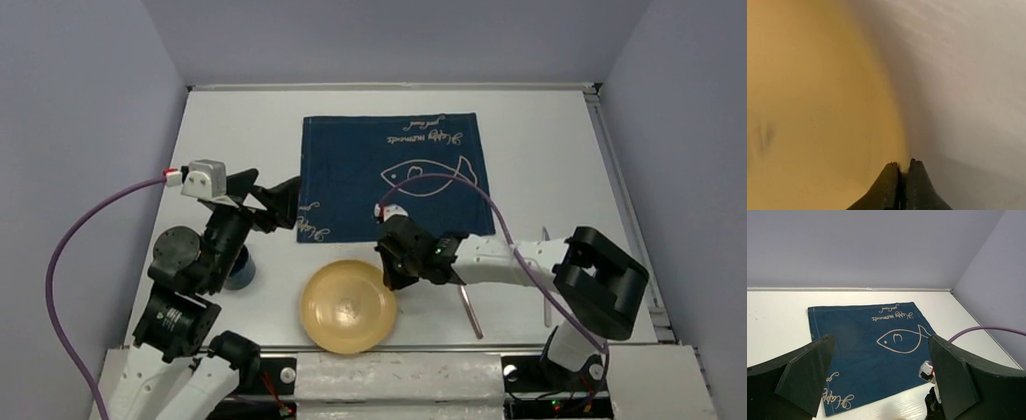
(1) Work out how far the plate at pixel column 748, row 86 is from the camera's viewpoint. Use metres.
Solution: 0.167 m
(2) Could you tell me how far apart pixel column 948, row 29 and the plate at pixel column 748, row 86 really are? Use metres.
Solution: 0.093 m
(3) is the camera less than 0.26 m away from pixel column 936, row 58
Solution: Yes
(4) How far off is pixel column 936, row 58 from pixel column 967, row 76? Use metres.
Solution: 0.015 m
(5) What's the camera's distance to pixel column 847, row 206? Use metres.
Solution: 0.167 m
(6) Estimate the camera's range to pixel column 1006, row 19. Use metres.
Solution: 0.133 m
